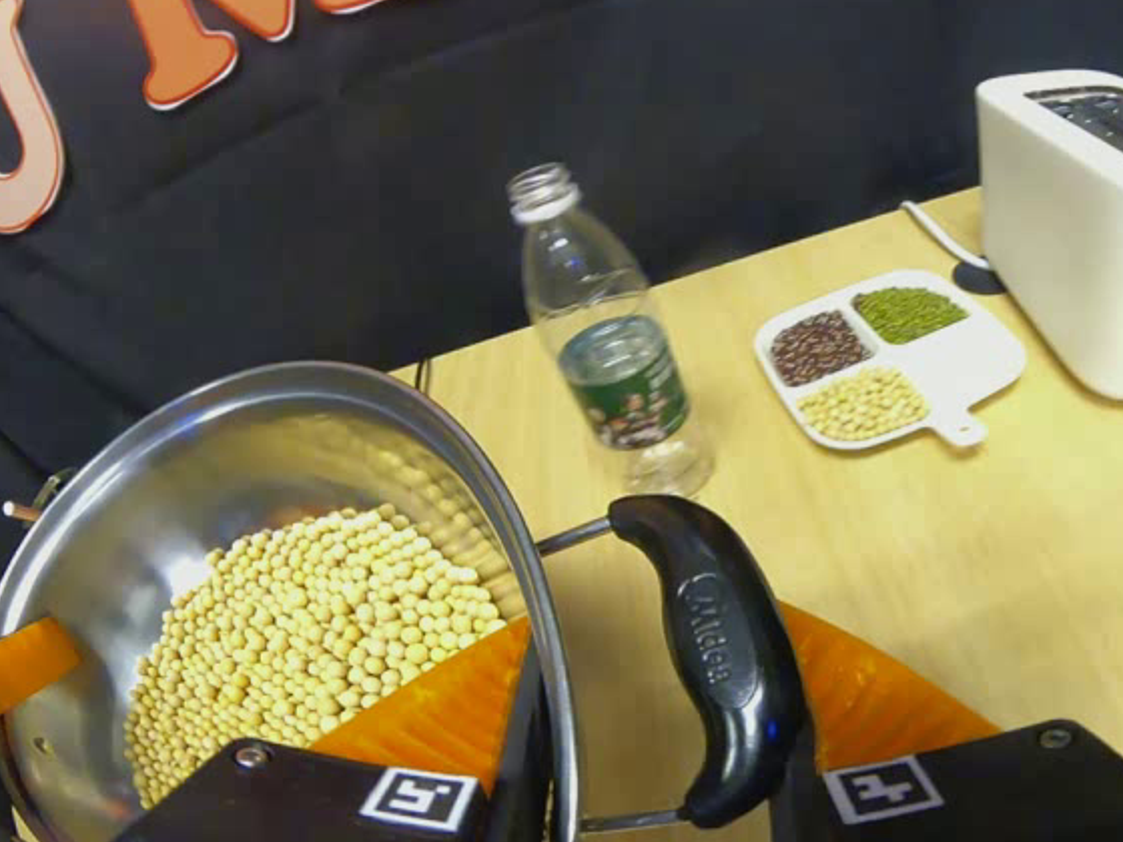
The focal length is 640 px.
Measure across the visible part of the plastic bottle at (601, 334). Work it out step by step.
Physical span ≈ 5.9 cm
Opposite edges: (554, 359), (652, 308)
Apparent span = √((652 − 554)² + (359 − 308)²) = 110 px
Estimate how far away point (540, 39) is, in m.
0.537
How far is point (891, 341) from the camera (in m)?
0.430
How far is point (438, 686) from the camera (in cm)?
10.0
